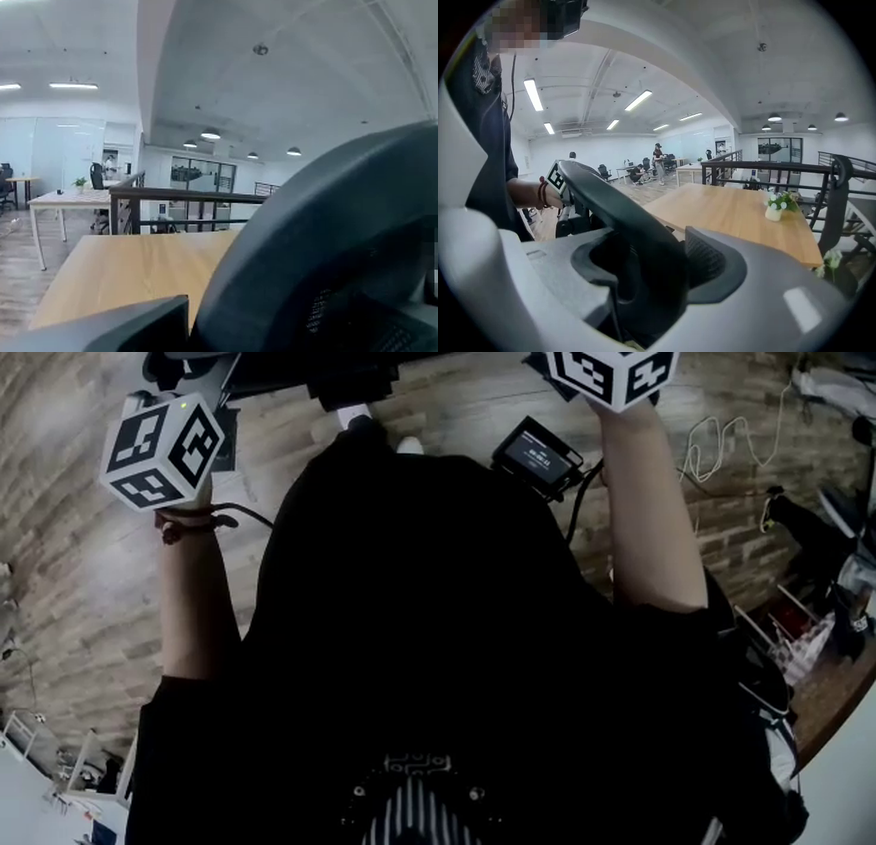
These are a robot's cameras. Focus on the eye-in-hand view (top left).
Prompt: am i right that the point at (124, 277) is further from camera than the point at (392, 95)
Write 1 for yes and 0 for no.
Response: 0

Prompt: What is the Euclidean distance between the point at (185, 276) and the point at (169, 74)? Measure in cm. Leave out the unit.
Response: 469.2

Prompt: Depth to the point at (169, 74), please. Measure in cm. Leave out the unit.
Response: 426.1

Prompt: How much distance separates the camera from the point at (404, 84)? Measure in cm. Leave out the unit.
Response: 218.9

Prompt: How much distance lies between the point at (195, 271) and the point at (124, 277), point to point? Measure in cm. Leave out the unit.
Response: 28.3

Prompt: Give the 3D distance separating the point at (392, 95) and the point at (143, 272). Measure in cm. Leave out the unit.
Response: 492.0

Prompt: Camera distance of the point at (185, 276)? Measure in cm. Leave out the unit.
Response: 65.5

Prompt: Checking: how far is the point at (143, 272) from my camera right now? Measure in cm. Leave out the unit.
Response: 66.1

